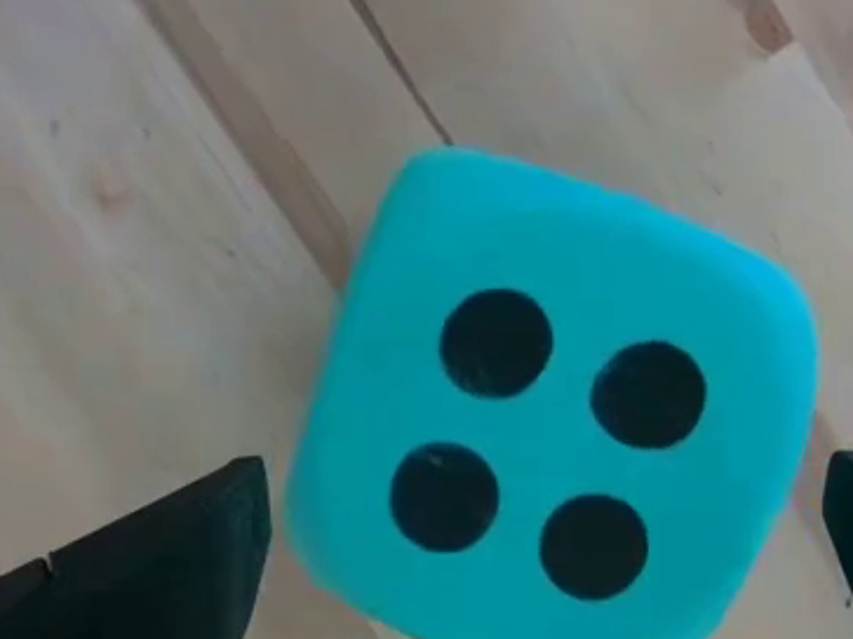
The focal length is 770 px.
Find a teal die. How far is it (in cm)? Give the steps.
Pixel: (560, 416)
Edge pixels: (328, 358), (782, 502)
Size in the image = sqrt((782 - 328)**2 + (502 - 358)**2) = 476 px
Physical size ~ 7.6 cm
Distance = focal length * physical size / size in the image = 770 * 7.6 / 476 = 12.3 cm
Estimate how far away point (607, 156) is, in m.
0.193
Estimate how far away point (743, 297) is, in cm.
11.9
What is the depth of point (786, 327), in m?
0.121
